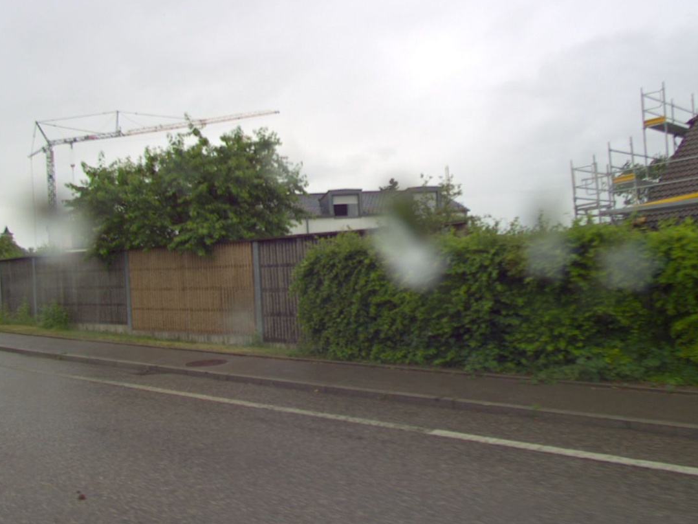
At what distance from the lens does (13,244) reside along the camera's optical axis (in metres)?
42.2

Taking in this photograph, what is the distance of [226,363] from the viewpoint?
478 inches

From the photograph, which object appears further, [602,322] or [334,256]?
[334,256]

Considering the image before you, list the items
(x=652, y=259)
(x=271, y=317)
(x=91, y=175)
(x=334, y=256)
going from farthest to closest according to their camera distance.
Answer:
(x=91, y=175), (x=271, y=317), (x=334, y=256), (x=652, y=259)

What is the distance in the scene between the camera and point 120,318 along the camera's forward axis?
18.4 metres

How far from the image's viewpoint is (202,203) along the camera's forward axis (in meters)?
16.8

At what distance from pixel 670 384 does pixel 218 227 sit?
10.8m

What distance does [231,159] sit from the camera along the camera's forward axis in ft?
54.9

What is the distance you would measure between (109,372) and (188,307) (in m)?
4.63

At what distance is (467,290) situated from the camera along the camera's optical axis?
33.4 ft

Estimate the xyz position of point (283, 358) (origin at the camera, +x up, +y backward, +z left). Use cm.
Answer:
(-177, -1208, 125)

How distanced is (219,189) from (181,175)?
61.1 inches

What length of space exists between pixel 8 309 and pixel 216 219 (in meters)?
11.3

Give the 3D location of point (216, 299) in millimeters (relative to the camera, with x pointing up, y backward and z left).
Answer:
(-927, -16250, 3398)

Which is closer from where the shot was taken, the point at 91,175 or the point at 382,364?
the point at 382,364

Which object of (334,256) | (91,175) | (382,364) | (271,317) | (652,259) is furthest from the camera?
(91,175)

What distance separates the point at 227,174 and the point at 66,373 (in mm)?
6676

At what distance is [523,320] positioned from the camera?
1001 cm

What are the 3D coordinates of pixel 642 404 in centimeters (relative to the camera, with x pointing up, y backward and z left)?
(-183, -876, -386)

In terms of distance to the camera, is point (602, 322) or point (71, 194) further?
point (71, 194)

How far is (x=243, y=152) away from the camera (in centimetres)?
1825

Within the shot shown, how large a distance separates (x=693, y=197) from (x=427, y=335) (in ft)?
39.6

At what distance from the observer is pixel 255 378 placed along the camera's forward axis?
34.1 feet
